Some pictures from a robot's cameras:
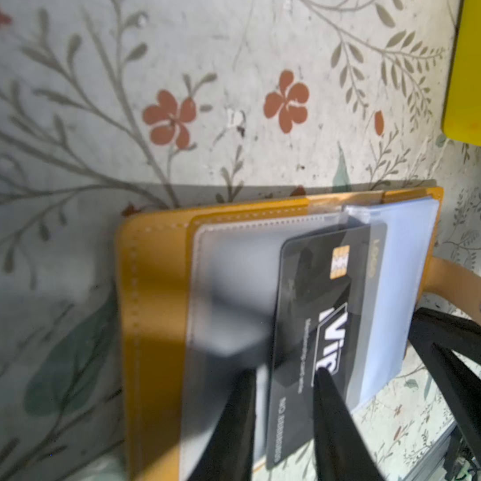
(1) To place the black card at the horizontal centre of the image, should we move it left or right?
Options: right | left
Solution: left
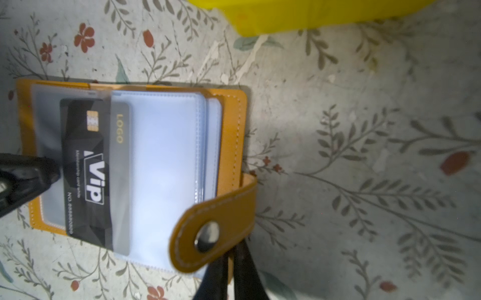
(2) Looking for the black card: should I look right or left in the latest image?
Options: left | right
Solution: left
